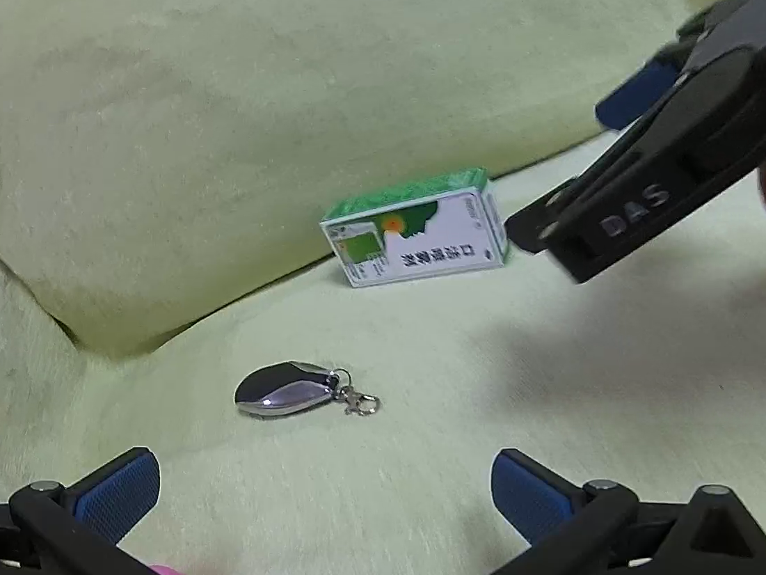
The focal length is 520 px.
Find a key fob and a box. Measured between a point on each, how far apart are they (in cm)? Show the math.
Key fob: at (284, 388), depth ≈ 28.7 cm
Box: at (424, 228), depth ≈ 31.4 cm
Offset across the image ≈ 12.7 cm
Depth offset = 31.4 - 28.7 = 2.7 cm
Straight-line distance = sqrt(offset across the image^2 + depth offset^2) = sqrt(12.7^2 + 2.7^2) = 13.0 cm
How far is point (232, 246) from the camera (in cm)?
41.3
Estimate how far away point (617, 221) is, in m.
0.13
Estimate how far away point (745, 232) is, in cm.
22.0
